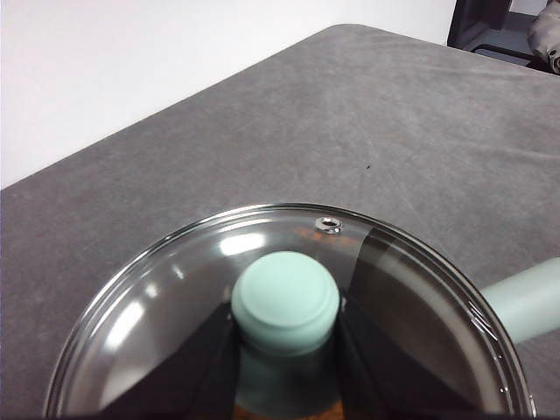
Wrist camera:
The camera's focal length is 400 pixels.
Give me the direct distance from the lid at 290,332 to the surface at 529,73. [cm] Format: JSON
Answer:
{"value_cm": 67.0}
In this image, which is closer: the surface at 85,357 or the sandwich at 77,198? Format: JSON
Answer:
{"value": null}
